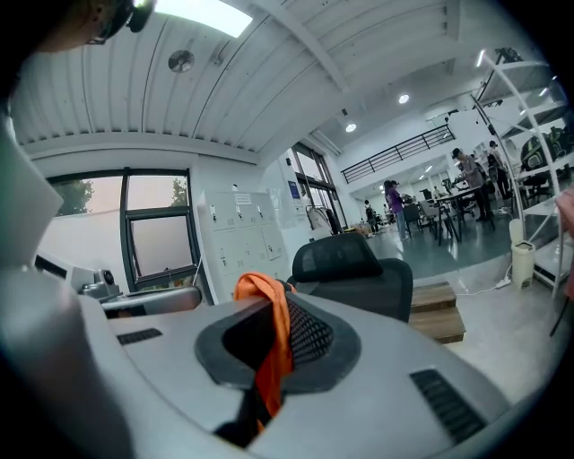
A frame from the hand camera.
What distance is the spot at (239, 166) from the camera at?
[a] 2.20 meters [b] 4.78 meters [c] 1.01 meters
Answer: a
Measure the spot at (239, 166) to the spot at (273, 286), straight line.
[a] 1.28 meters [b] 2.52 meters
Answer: b
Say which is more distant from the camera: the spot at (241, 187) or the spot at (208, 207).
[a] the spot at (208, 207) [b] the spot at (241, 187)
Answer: b
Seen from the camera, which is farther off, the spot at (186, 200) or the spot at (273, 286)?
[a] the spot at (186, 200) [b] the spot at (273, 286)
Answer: a
